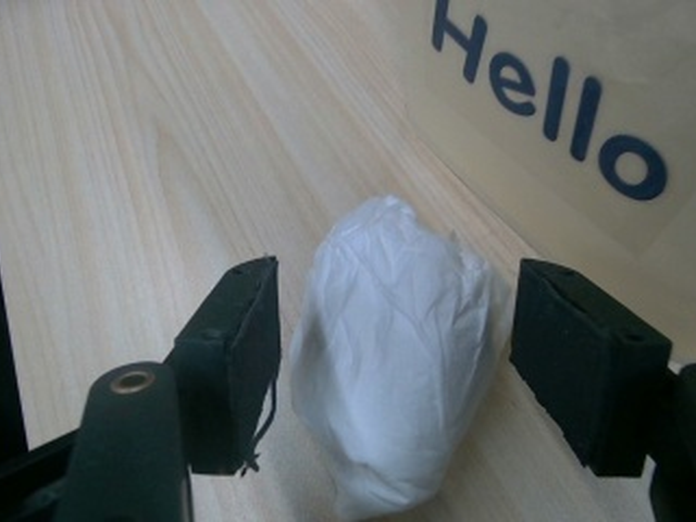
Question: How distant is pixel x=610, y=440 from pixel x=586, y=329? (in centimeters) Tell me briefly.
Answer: The 3D distance between pixel x=586, y=329 and pixel x=610, y=440 comes to 1.6 cm.

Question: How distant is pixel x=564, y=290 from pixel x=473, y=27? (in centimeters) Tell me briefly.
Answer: The 3D distance between pixel x=473, y=27 and pixel x=564, y=290 comes to 6.5 cm.

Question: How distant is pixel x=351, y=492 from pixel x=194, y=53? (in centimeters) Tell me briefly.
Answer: The 3D distance between pixel x=194, y=53 and pixel x=351, y=492 comes to 18.9 cm.

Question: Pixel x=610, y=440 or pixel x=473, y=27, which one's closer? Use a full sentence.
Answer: From the camera's viewpoint, the closer of pixel x=473, y=27 and pixel x=610, y=440 is pixel x=610, y=440.

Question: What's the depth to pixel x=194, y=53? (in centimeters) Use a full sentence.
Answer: The distance from the camera to pixel x=194, y=53 comes out to 20.4 cm.

